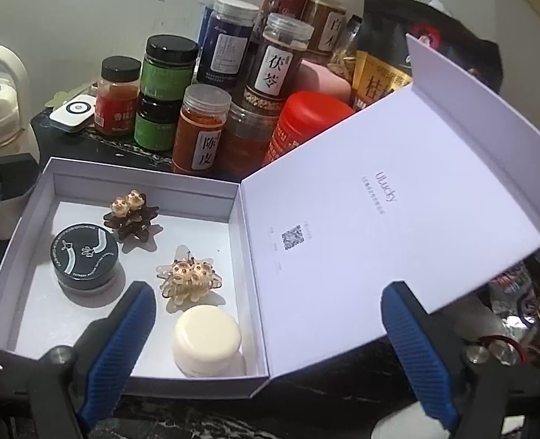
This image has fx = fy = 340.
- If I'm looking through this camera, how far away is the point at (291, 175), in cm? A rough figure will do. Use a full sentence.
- The distance between the lens and the point at (291, 175) is 34 centimetres.
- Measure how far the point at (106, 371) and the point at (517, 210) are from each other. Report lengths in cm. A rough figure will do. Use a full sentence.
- Between the point at (106, 371) and the point at (517, 210), the distance is 25 centimetres.
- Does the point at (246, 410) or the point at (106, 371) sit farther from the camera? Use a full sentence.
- Out of the point at (246, 410) and the point at (106, 371), the one further from the camera is the point at (246, 410).
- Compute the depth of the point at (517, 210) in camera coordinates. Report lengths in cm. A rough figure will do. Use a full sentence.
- In camera coordinates, the point at (517, 210) has a depth of 19 centimetres.
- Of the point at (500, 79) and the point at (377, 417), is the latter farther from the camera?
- yes
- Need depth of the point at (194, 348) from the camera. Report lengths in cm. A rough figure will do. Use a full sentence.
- In this image, the depth of the point at (194, 348) is roughly 24 centimetres.
